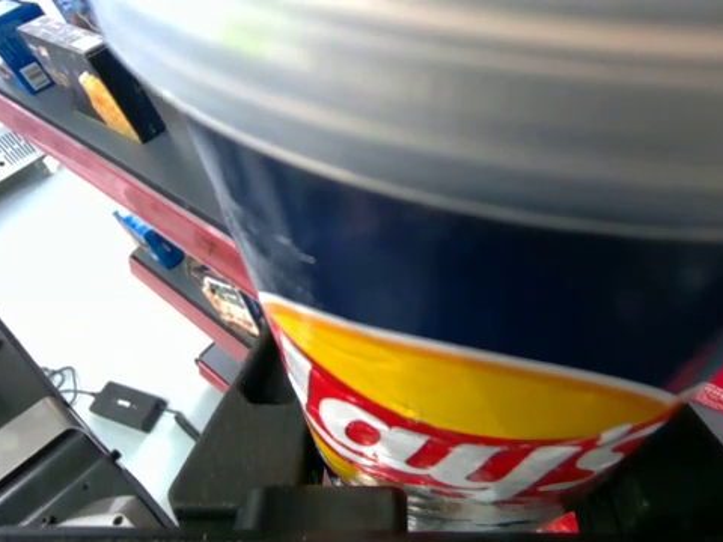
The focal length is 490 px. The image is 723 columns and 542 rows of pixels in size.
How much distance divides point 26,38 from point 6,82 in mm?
188

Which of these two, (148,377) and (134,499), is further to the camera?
(148,377)

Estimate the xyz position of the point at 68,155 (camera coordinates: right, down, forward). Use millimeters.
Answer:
(-375, -149, 660)

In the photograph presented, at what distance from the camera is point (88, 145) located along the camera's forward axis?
617 millimetres

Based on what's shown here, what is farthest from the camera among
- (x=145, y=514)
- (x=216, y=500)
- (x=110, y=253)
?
(x=110, y=253)

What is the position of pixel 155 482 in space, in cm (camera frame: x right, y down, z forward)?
(-54.1, 56.2, 134.3)

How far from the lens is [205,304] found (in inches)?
38.11

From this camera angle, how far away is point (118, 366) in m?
1.604

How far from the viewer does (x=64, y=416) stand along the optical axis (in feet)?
1.563

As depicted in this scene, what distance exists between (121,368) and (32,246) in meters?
0.889

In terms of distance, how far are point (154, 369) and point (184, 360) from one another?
0.103 metres

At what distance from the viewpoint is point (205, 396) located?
1.441 meters

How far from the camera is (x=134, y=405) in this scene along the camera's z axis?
4.892ft

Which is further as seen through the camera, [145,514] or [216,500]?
[145,514]

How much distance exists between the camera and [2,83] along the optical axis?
2.482 ft

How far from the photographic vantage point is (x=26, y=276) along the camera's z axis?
2010mm

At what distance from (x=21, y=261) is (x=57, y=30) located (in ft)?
6.020

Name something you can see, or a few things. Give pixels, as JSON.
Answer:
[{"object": "chips can", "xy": [494, 258]}]
